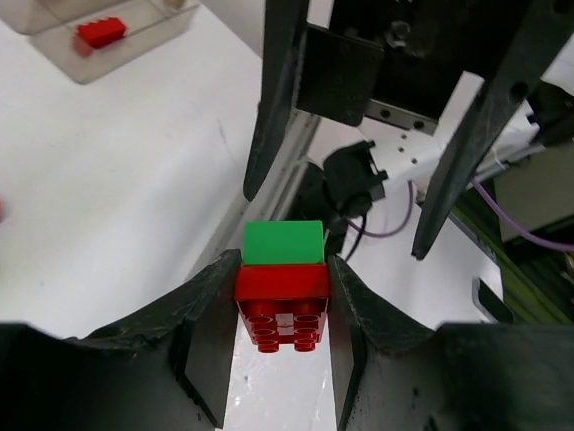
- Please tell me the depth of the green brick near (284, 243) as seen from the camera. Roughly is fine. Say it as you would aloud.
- fifteen centimetres
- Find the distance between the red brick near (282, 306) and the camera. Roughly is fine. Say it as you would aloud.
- fourteen centimetres
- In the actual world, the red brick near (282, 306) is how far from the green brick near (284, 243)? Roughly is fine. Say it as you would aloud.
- three centimetres
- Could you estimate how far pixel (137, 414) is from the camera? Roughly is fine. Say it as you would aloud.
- six centimetres
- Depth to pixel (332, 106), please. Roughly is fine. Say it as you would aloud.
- twenty-two centimetres
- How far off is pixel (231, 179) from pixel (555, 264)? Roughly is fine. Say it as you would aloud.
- four hundred fifty-four centimetres
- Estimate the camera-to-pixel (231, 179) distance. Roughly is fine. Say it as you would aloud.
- fifty-six centimetres
